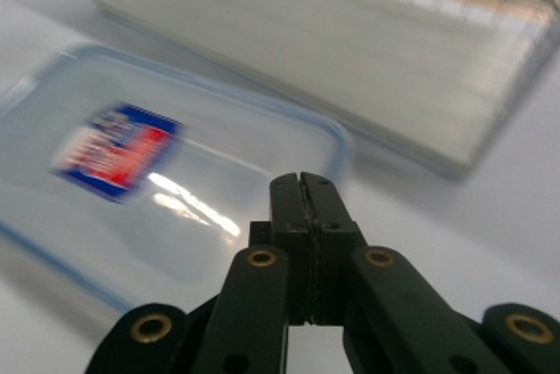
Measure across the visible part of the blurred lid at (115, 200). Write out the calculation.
Physical size ≈ 18.2 cm
Opposite edges: (65, 275), (198, 77)
Size in the image = √((198 − 65)² + (275 − 77)²) = 239 px
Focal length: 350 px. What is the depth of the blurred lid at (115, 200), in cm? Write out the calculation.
Distance = focal length × physical size / size in the image = 350 × 18.2 / 239 = 26.7 cm
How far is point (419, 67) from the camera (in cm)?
27.3
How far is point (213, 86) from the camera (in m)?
0.291
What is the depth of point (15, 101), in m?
0.297
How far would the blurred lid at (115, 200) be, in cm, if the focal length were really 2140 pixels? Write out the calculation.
Distance = focal length × physical size / size in the image = 2140 × 18.2 / 239 = 163.0 cm
